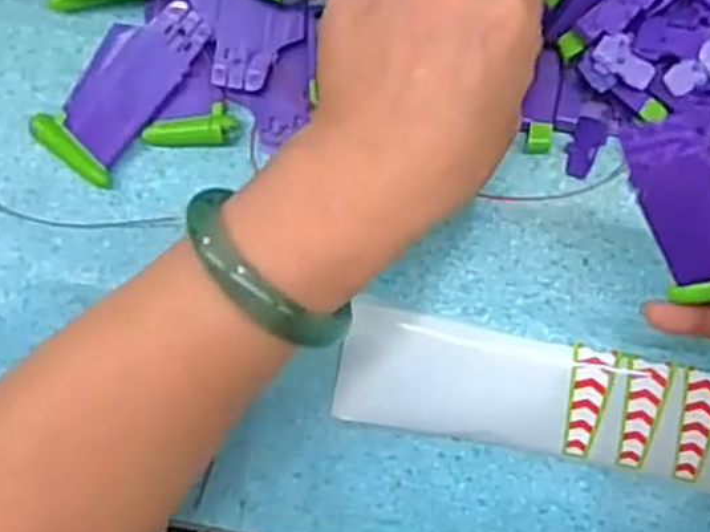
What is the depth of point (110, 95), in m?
0.402
